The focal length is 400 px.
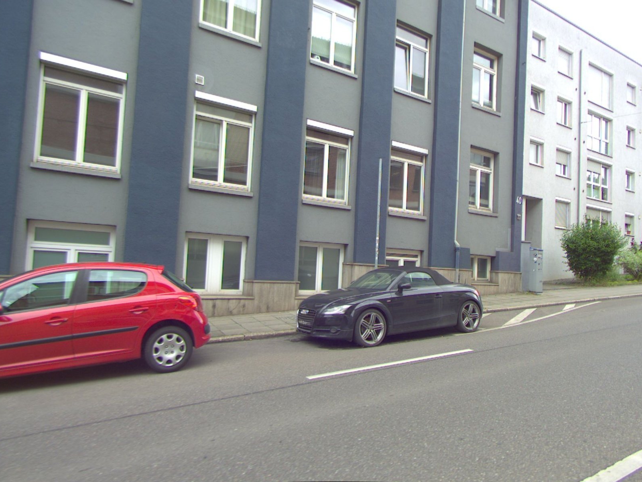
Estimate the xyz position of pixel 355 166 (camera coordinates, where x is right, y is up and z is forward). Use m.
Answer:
(1.04, 2.11, 11.72)

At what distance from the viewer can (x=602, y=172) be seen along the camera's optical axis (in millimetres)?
23696

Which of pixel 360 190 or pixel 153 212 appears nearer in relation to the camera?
pixel 153 212

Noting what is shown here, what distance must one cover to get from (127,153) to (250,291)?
4.15 meters

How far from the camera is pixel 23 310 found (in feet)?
15.8

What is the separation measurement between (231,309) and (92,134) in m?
8.97

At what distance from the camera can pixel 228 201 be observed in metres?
10.0

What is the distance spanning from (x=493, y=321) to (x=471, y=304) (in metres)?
1.18

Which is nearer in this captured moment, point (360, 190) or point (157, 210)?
point (157, 210)

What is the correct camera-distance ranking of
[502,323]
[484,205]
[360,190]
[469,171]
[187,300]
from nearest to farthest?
[187,300], [502,323], [360,190], [484,205], [469,171]

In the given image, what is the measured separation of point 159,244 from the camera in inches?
357

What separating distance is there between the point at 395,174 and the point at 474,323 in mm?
8943

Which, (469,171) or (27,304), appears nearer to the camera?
(27,304)

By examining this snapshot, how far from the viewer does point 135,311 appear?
17.4 feet

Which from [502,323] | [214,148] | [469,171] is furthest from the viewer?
[469,171]

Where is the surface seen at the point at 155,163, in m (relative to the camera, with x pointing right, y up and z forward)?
(-3.71, 1.67, 9.06)

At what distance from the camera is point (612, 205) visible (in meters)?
23.7

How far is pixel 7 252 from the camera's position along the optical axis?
7.90 meters

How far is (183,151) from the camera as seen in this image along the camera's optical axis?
953 centimetres

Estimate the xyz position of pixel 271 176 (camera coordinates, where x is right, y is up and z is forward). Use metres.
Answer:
(-1.27, 1.62, 10.34)

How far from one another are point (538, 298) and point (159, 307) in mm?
11984

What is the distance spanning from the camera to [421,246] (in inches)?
513

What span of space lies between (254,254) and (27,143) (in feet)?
16.8
